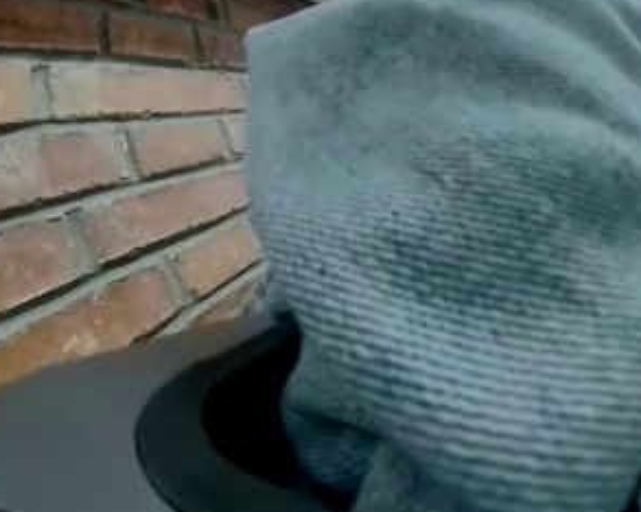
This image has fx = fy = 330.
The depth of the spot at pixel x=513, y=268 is 5cm.
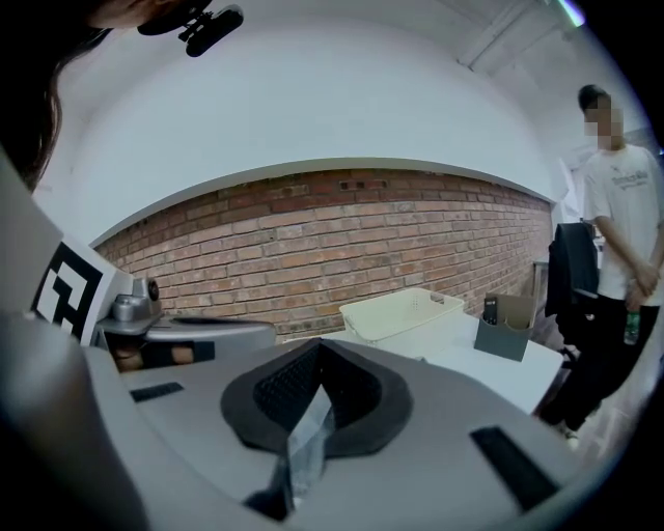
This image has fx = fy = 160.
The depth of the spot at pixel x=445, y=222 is 69cm.
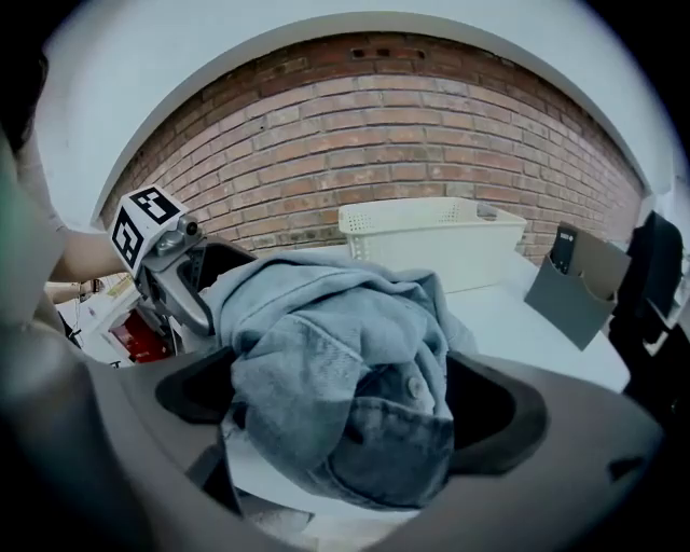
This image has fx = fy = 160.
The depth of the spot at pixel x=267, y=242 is 60cm.
